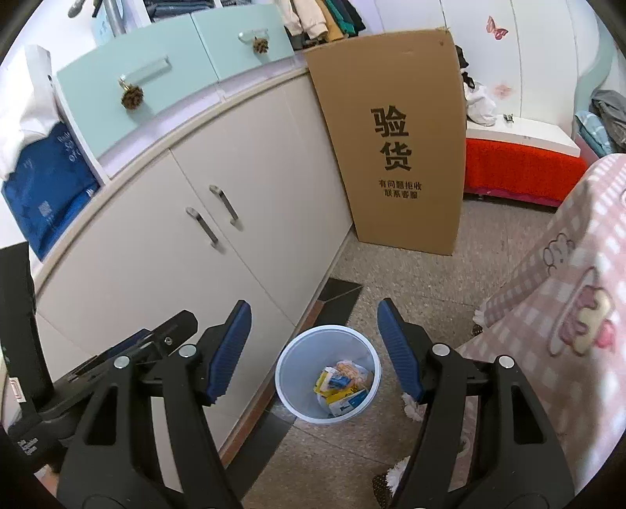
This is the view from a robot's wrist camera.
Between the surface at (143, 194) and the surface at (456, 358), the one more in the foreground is the surface at (456, 358).
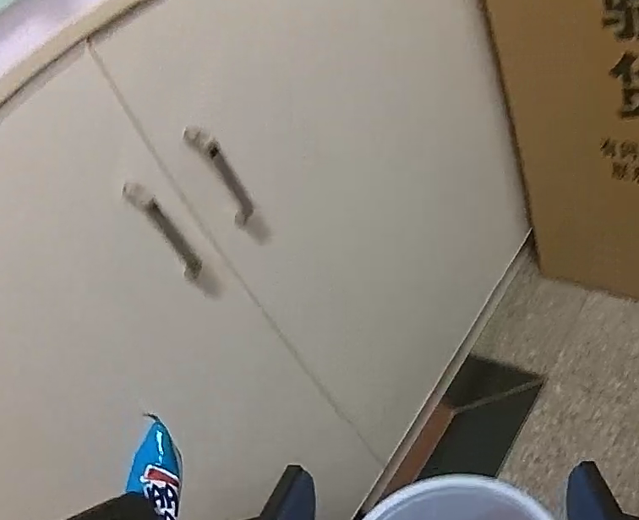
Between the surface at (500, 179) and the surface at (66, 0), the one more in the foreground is the surface at (66, 0).
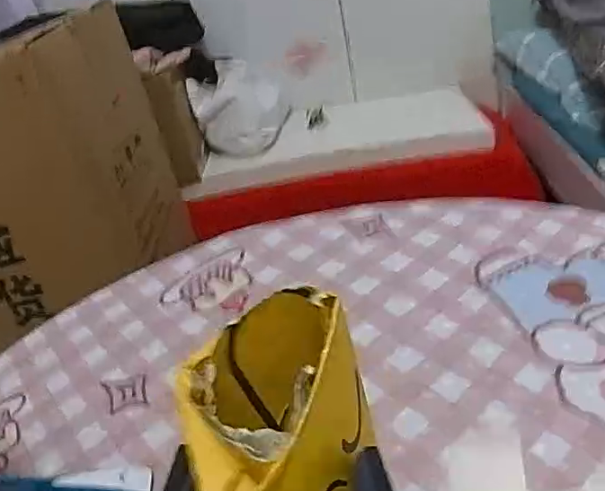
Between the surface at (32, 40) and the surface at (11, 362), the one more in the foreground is the surface at (11, 362).
